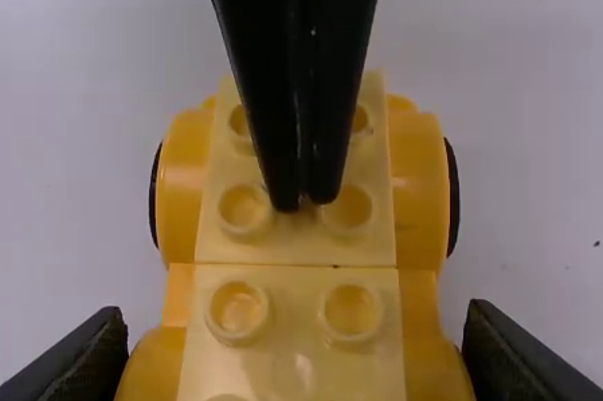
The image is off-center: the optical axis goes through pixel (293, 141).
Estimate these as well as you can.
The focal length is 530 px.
(1) Give the coordinates of the black wheel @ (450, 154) relative to where the fingertips meet when the gripper is closed, in mm, camera axes x right, y up, z backward.
Solution: (30, 32, -9)
